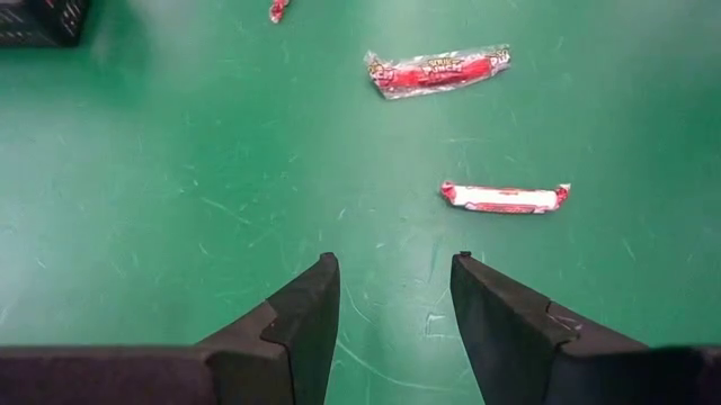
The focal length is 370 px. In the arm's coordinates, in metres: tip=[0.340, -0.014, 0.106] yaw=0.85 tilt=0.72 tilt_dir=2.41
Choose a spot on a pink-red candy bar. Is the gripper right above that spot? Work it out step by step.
Pink-red candy bar: pixel (474, 197)
Where the gripper would land: (380, 306)
Error right in the picture ≈ 0.058 m
Error up in the picture ≈ 0.064 m
Picture right, in the arm's axes = (cos(yaw), sin(yaw)) = (cos(0.85), sin(0.85)) = (0.660, 0.751)
Picture up, in the arm's axes = (-sin(yaw), cos(yaw)) = (-0.751, 0.660)
Move = error right × picture right + error up × picture up = 0.058 × (0.660, 0.751) + 0.064 × (-0.751, 0.660) = (-0.010, 0.086) m
New position = tip + move = (0.340, -0.014) + (-0.010, 0.086) = (0.330, 0.072) m
Distance to move = √((-0.010)² + 0.086²) = 0.087 m
Lined up (within 0.02 m)? 0.087 ≥ 0.02, so no
